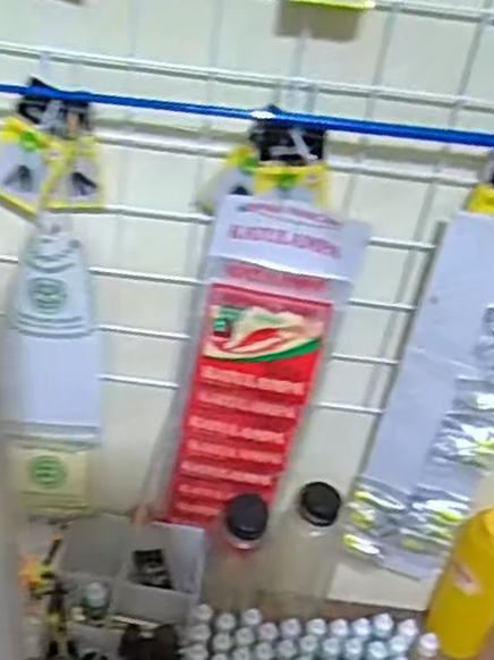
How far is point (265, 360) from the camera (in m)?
0.702
